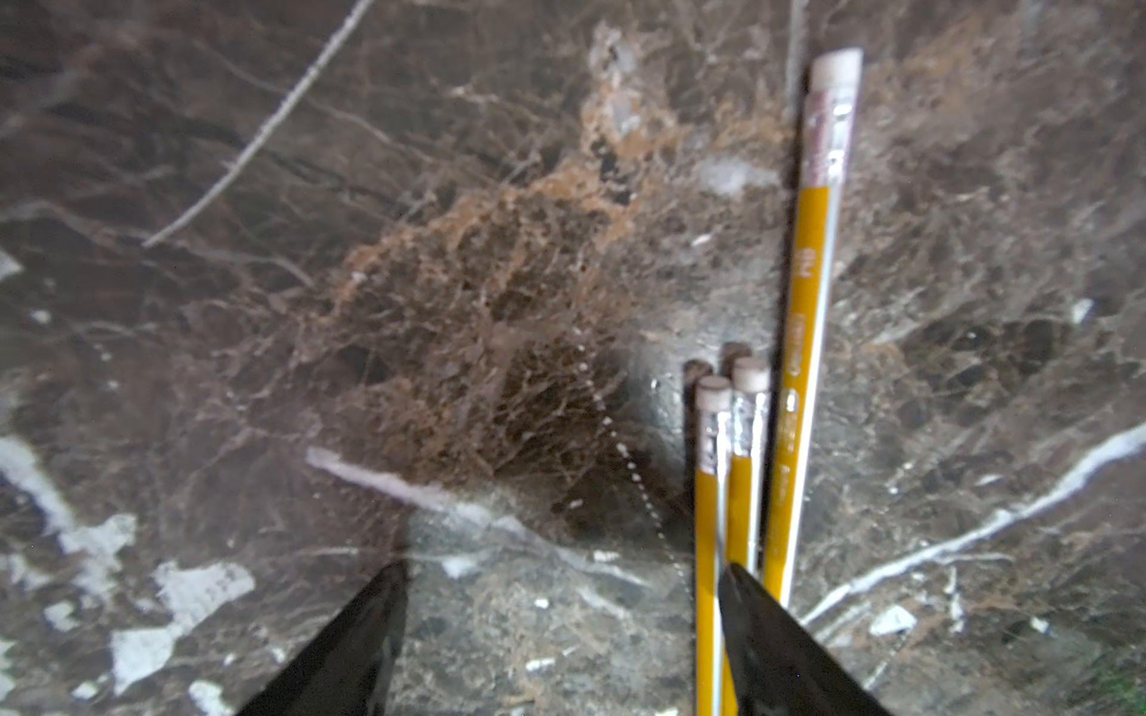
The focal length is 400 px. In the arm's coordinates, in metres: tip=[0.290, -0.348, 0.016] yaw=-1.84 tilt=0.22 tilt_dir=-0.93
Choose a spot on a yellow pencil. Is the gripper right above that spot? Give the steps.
Yellow pencil: at (833, 88)
Going straight down, the gripper lands at: (557, 565)
Error right in the image ≈ 0.047 m
Error up in the image ≈ 0.097 m
Image right, in the arm's axes = (cos(yaw), sin(yaw)) = (cos(-1.84), sin(-1.84)) = (-0.266, -0.964)
Image up, in the arm's axes = (-sin(yaw), cos(yaw)) = (0.964, -0.266)
Move = error right × image right + error up × image up = 0.047 × (-0.266, -0.964) + 0.097 × (0.964, -0.266) = (0.081, -0.071) m
Target = tip + move = (0.290, -0.348) + (0.081, -0.071) = (0.371, -0.419) m
Length of the move = √(0.081² + (-0.071)²) = 0.108 m
Lined up (within 0.02 m)? 0.108 ≥ 0.02, so no
